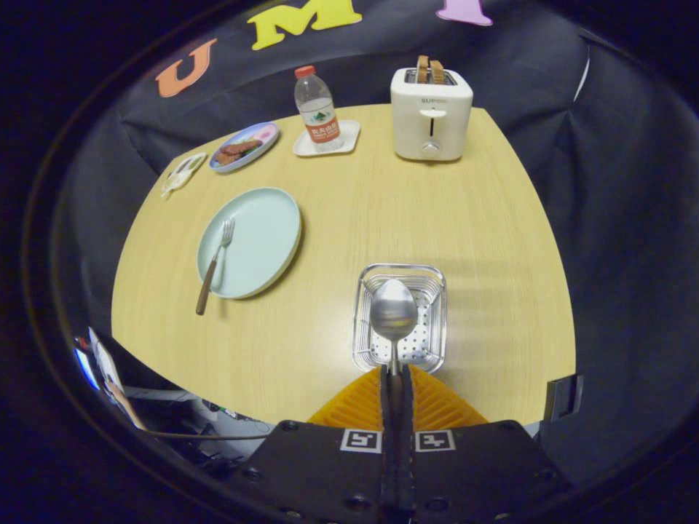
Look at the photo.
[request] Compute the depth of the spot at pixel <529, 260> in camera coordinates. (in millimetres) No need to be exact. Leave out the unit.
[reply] 259
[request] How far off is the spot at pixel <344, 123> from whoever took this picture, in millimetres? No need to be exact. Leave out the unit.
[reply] 478
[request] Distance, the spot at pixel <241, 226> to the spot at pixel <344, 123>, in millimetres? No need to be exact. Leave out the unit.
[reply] 366
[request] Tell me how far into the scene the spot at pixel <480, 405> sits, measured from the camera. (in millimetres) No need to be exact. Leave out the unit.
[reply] 188
